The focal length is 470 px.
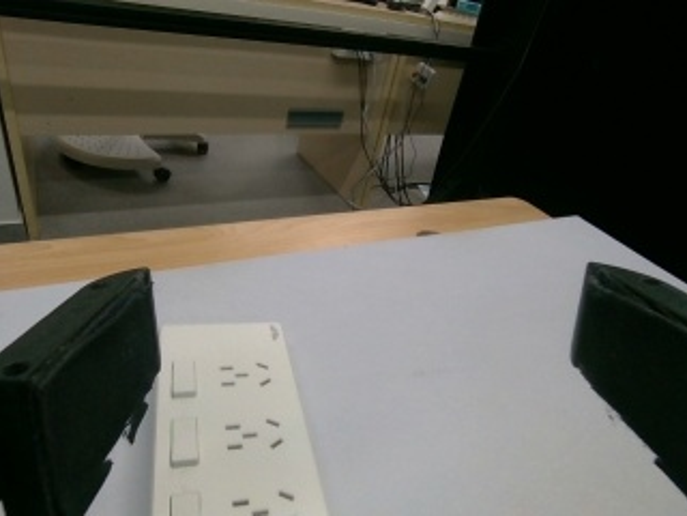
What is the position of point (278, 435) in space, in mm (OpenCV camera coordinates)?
(-38, 102, 265)

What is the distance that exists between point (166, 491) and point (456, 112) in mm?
1506

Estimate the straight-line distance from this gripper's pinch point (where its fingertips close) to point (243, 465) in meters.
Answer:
0.176

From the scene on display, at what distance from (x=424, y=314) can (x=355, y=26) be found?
1162 millimetres

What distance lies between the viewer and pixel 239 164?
6.832 ft

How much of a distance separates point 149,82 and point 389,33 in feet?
2.369

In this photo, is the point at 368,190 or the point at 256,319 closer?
the point at 256,319

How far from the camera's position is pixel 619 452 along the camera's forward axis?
1.128 ft

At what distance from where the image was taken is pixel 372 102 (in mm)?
1665

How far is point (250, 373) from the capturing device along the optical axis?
0.974 ft

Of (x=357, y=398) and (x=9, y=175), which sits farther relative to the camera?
(x=9, y=175)

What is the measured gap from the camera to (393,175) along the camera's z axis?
1.939 m

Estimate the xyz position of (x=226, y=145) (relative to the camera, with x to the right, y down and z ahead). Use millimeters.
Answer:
(-569, -547, 2232)

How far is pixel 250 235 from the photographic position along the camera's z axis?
1.687ft

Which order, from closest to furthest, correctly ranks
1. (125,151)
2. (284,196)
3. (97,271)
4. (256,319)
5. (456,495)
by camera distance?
(456,495) → (256,319) → (97,271) → (125,151) → (284,196)

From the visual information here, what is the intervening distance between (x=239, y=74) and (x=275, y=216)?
21.80 inches

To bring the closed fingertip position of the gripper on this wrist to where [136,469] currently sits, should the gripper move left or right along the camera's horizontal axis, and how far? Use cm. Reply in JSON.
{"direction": "left", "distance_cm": 11.9}

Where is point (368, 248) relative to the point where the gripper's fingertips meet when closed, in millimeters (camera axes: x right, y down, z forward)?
(23, -18, 390)

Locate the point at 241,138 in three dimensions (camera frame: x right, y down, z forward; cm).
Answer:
(-52.1, -60.6, 234.5)

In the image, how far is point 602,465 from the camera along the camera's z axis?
1.084 feet

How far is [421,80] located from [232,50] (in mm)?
702

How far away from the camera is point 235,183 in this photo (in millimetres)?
1921

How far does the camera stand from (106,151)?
1678 mm

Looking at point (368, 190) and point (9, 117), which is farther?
point (368, 190)

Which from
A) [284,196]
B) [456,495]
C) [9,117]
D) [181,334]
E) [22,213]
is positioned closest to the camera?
[456,495]

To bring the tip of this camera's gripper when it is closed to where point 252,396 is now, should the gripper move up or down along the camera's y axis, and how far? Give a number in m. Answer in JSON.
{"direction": "down", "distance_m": 0.077}

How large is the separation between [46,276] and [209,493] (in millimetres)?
272
